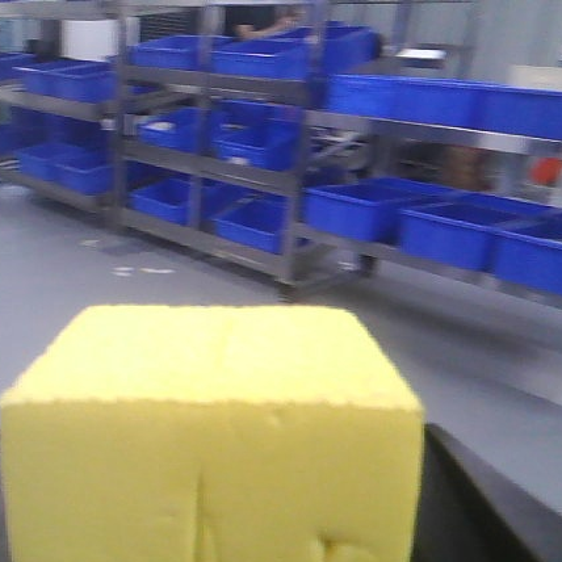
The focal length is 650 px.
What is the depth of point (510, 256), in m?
2.113
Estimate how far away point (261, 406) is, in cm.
8.2
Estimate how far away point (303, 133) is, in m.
2.624
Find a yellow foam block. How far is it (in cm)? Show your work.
Pixel: (212, 461)
Edges: (0, 467), (420, 467)
Size in pixels = 420 − 0 = 420 px
True size ≈ 5.4 cm
Distance from the camera = focal length × true size / size in pixels = 650 × 5.4 / 420 = 8.4 cm
